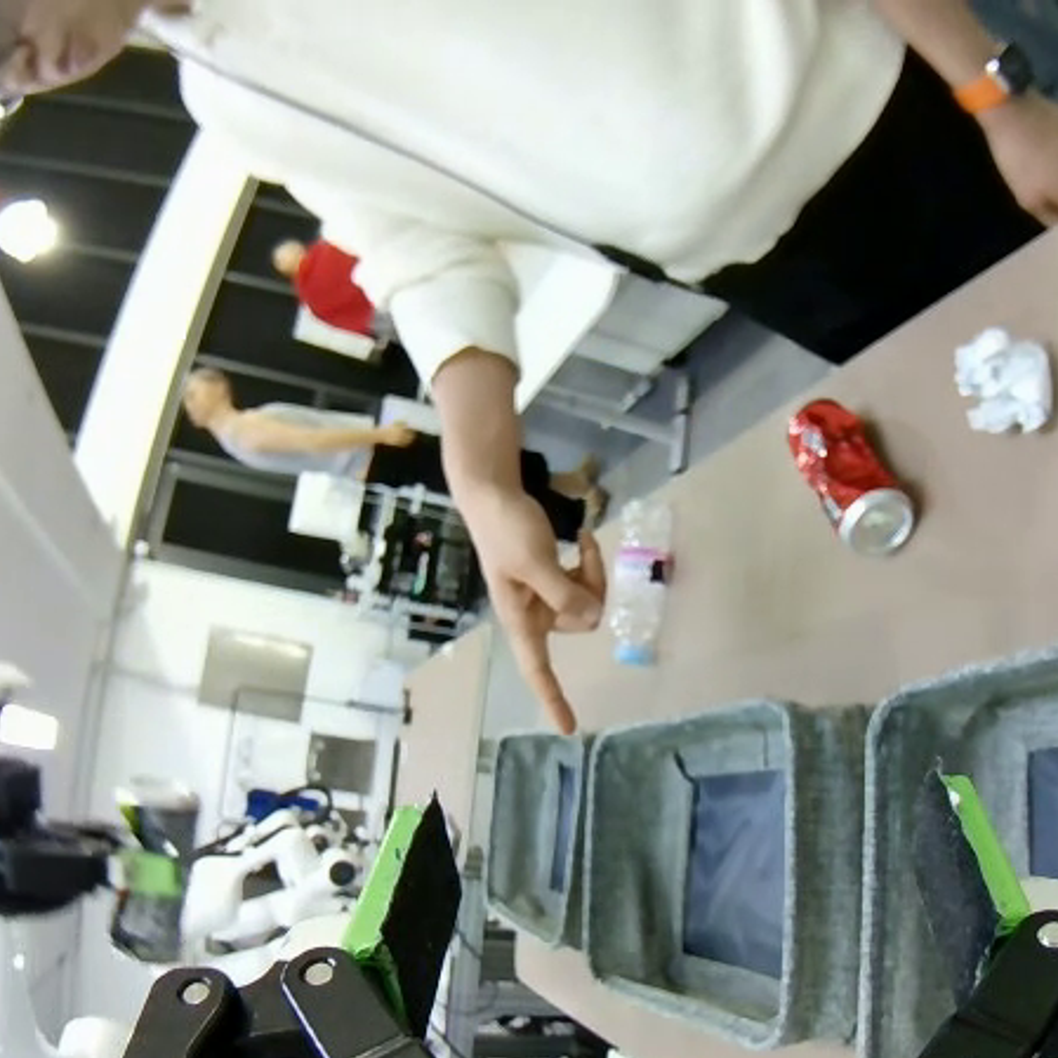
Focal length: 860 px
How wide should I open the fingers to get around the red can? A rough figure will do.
0.05 metres
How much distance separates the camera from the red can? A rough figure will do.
0.53 metres
